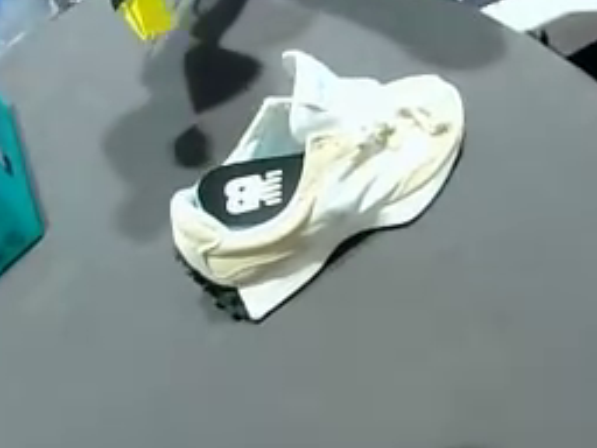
The scene depth at the spot at pixel (225, 260) is 36 centimetres.
Looking at the spot at pixel (236, 33) and the spot at pixel (339, 241), the one further back is the spot at pixel (236, 33).
Of the spot at pixel (59, 192) and the spot at pixel (570, 339), the one in front from the camera's view is the spot at pixel (570, 339).
Measured from the camera, the spot at pixel (278, 278) is 39 centimetres away.
